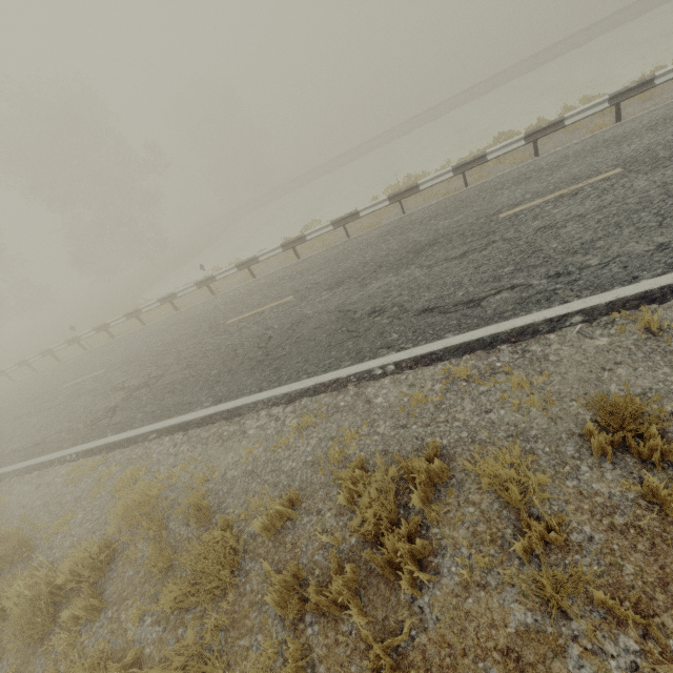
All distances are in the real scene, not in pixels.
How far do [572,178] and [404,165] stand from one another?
17687 millimetres

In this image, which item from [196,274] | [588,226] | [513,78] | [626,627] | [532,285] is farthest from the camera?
[513,78]

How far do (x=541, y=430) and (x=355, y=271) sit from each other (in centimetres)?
579

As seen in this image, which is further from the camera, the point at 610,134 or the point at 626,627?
the point at 610,134

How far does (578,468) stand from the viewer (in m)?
2.97

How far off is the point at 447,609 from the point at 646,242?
17.1 ft

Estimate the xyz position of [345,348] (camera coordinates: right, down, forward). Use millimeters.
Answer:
(156, 212, 5887)

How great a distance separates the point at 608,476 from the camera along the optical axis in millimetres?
2828

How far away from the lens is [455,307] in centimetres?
539

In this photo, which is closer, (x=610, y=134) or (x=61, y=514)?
(x=61, y=514)

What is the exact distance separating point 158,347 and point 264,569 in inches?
359

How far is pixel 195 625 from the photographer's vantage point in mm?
3326

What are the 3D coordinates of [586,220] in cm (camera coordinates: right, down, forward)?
(419, -195, 564)

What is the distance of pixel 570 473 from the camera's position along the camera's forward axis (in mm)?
2973

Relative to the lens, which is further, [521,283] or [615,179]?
[615,179]

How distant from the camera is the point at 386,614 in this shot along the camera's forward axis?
9.03ft

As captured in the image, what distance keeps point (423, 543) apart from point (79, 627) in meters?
4.18

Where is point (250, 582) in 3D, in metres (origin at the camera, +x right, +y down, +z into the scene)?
(-0.89, 2.54, 3.48)

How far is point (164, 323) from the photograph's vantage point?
43.3 feet

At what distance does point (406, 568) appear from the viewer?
9.06ft

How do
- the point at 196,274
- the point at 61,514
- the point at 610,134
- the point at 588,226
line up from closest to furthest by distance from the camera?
1. the point at 588,226
2. the point at 61,514
3. the point at 610,134
4. the point at 196,274
